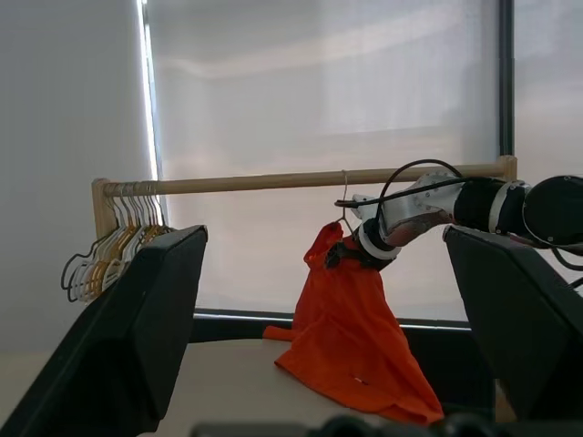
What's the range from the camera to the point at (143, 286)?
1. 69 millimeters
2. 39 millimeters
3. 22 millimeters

1

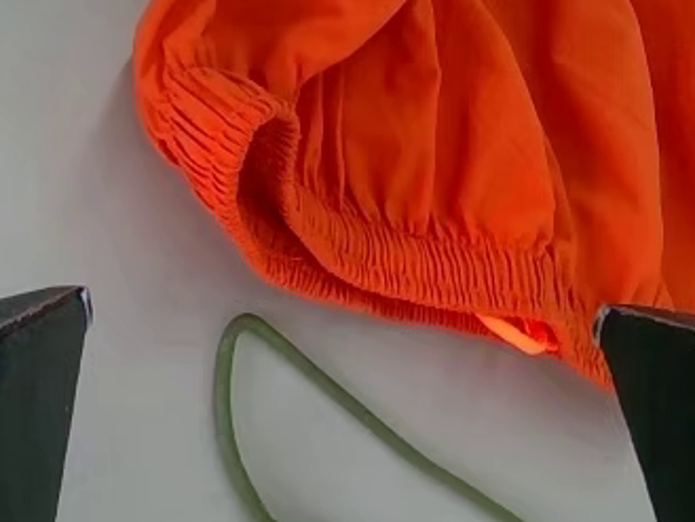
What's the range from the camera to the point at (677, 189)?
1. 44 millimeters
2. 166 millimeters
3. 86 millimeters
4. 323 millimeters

4

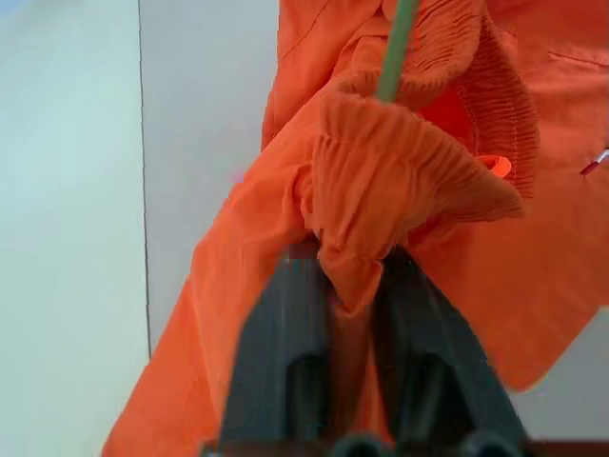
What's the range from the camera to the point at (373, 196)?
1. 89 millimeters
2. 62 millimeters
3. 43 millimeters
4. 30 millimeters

2

